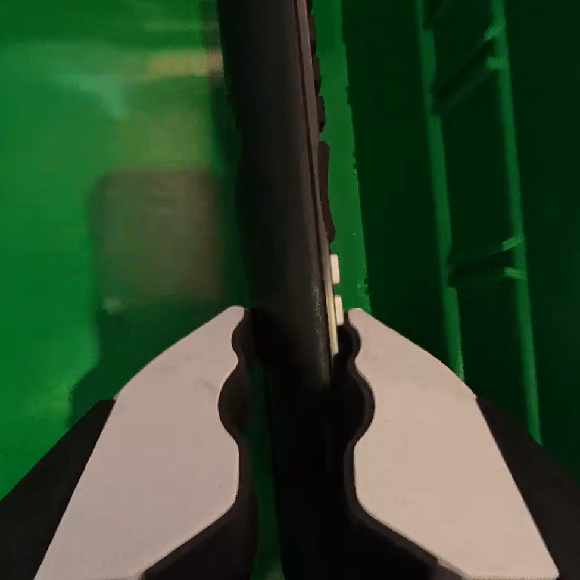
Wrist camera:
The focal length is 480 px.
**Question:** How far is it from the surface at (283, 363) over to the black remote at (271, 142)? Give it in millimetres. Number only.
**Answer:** 51

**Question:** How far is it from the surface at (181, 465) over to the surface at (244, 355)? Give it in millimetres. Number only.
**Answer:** 47

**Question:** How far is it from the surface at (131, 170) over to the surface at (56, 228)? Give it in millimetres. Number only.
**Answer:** 31

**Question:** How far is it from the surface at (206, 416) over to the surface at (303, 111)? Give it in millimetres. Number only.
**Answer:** 69

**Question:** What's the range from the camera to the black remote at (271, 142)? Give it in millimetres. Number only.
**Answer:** 110

